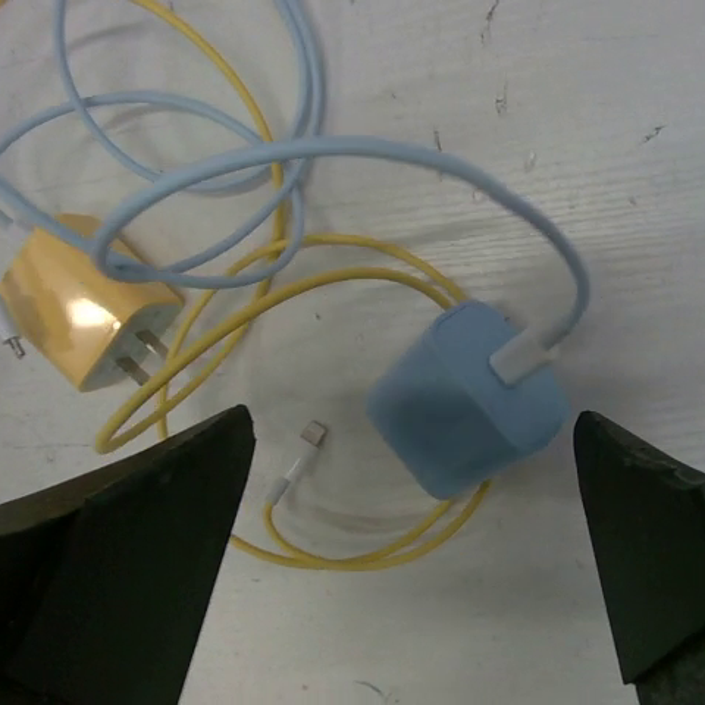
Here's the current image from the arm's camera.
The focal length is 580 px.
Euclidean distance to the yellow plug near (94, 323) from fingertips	11 centimeters
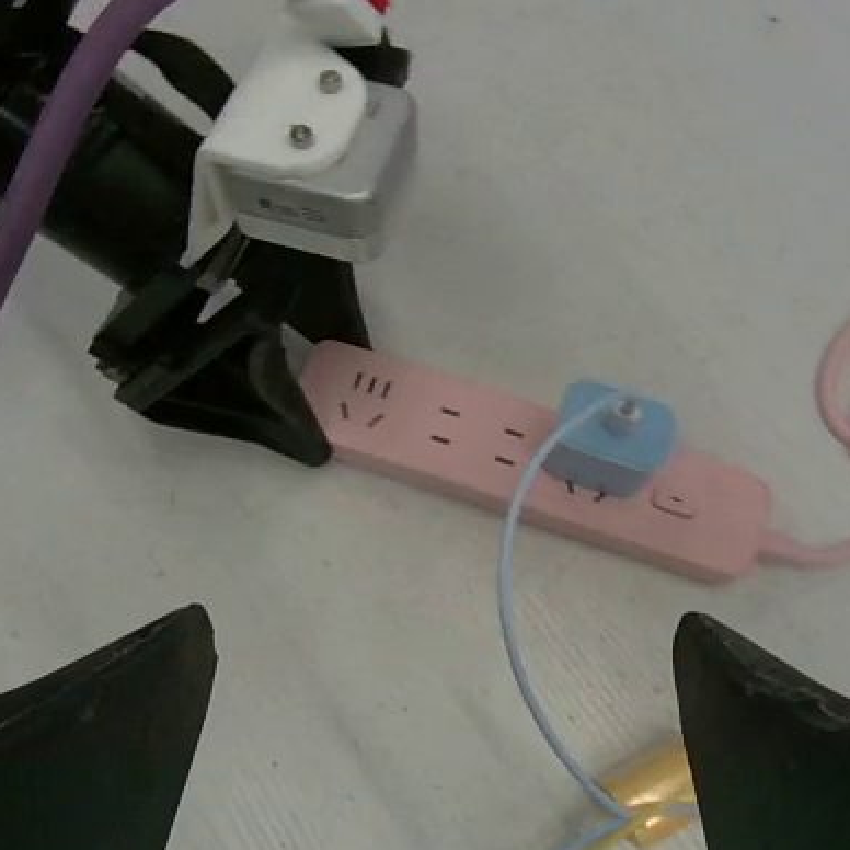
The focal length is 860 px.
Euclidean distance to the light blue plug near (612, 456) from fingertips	18 centimeters
